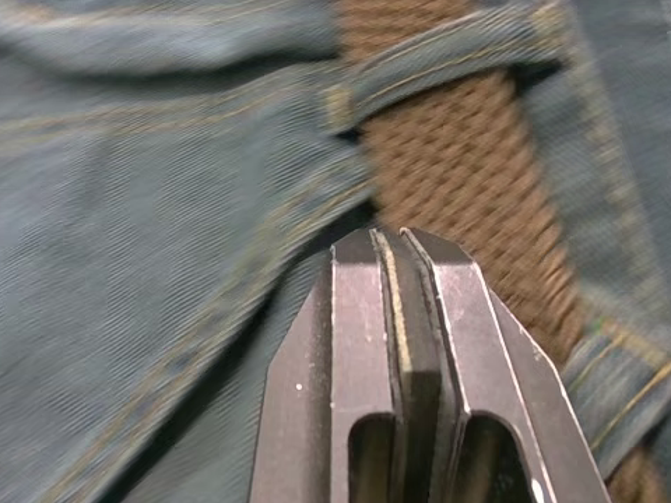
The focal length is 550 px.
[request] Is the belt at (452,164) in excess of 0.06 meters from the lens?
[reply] yes
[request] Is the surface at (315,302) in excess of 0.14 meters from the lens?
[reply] no
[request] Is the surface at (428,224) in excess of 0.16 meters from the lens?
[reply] no
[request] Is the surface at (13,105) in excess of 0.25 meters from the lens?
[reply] no
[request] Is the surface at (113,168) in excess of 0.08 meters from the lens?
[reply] yes
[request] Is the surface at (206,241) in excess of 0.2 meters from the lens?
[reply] no
